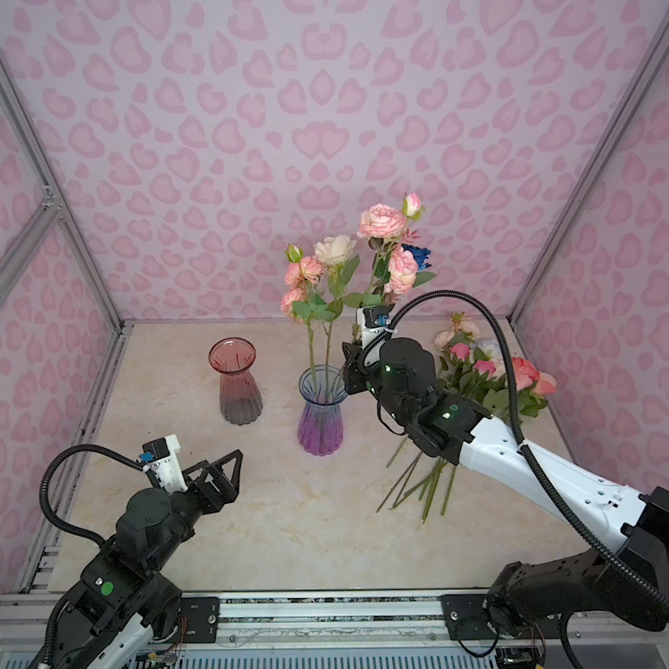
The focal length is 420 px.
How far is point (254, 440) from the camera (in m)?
0.996
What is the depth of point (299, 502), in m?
0.891
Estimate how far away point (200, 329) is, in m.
1.225
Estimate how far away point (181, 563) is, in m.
0.813
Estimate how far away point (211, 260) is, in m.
1.114
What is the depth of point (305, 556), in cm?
82.4
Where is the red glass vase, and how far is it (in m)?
(241, 402), 0.939 m
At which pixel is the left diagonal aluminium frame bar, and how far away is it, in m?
(11, 265), 0.786 m
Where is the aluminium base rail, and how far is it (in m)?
(0, 621), 0.778 m
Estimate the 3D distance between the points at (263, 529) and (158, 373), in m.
0.518
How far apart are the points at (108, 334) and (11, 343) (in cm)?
42.2
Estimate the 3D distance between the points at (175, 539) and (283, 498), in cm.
33.3
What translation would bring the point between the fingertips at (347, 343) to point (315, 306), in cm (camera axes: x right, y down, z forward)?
-5.9, -6.7, -0.3
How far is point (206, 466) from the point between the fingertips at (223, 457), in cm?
9.3
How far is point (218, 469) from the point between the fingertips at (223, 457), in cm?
9.6
